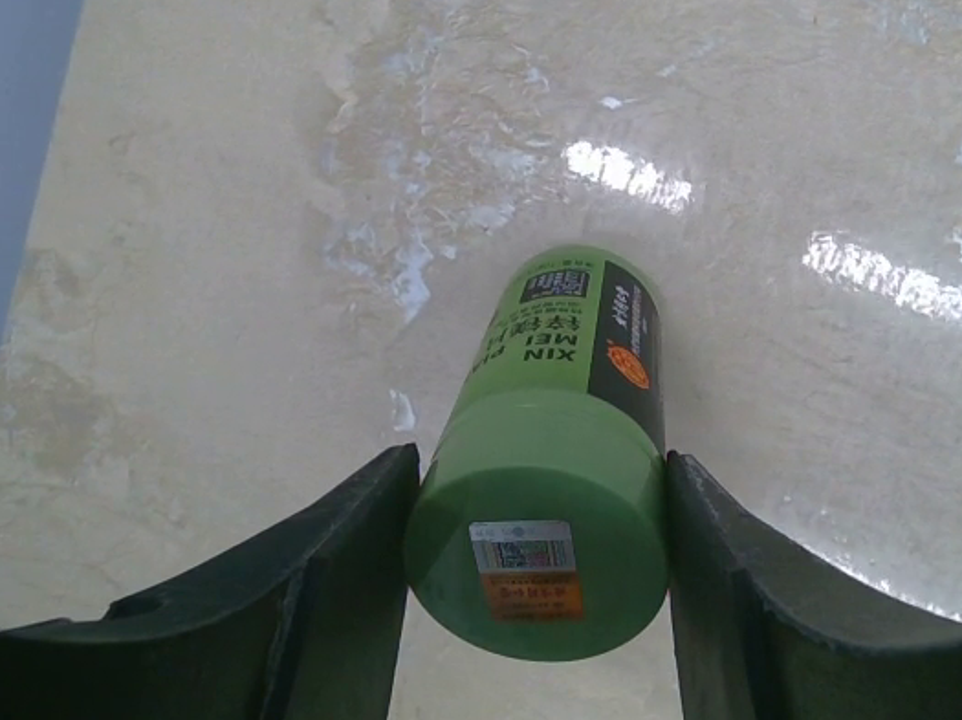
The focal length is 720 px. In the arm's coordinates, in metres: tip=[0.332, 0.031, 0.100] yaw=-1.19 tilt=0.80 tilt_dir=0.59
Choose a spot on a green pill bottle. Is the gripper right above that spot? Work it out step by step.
Green pill bottle: at (559, 457)
Spot straight below the gripper: (540, 469)
Gap right in the image ≈ 0.010 m
Gap up in the image ≈ 0.009 m
Image right, in the arm's axes = (cos(yaw), sin(yaw)) = (cos(-1.19), sin(-1.19)) = (0.372, -0.928)
Image up, in the arm's axes = (-sin(yaw), cos(yaw)) = (0.928, 0.372)
Move = gap right × image right + gap up × image up = 0.010 × (0.372, -0.928) + 0.009 × (0.928, 0.372) = (0.012, -0.006) m
Target = tip + move = (0.332, 0.031) + (0.012, -0.006) = (0.344, 0.025) m
Distance to move = √(0.012² + (-0.006)²) = 0.013 m
Lined up (within 0.02 m)? 0.013 < 0.02, so yes
